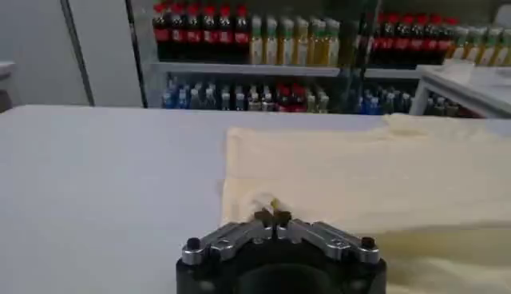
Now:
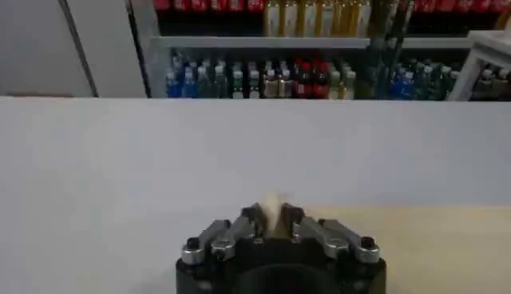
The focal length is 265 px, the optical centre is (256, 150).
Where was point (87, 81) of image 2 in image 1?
[86, 97]
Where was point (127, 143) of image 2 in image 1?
[136, 136]
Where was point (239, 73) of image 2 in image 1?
[227, 95]
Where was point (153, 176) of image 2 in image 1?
[155, 155]
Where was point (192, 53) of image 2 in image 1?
[186, 77]
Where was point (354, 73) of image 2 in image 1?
[327, 98]
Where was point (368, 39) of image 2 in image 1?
[338, 69]
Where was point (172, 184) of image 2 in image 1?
[168, 159]
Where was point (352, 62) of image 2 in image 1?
[325, 88]
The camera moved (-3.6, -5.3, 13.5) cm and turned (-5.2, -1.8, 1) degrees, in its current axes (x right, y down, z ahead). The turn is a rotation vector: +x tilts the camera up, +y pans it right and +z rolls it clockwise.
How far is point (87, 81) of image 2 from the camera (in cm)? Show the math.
In image 1: (86, 97)
Lens distortion: small
Corrected for the turn = (86, 97) rotated by (5.2, 1.8, -1) degrees = (93, 76)
Disparity in x = 93 - 87 = 6 px, too small to triangulate
Estimated depth ≈ 173.1 cm
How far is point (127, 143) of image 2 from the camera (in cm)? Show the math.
In image 1: (136, 136)
Lens distortion: small
Corrected for the turn = (136, 136) rotated by (5.2, 1.8, -1) degrees = (144, 114)
Disparity in y = 114 - 143 = -29 px
Pixels from centre = 114 - 150 = -36 px
Depth = (focal length · move down - pixels from centre · move ahead) / disparity = (265 · (-5.3) - (-36) · 13.5) / (-29) = (-1404.5 - (-486)) / (-29) = -918.5 / (-29) = 31.7 cm
